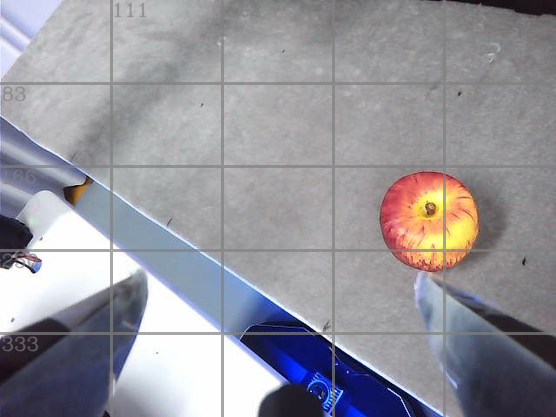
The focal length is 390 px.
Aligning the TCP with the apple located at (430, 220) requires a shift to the right.
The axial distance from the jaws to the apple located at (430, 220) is 0.14 meters.
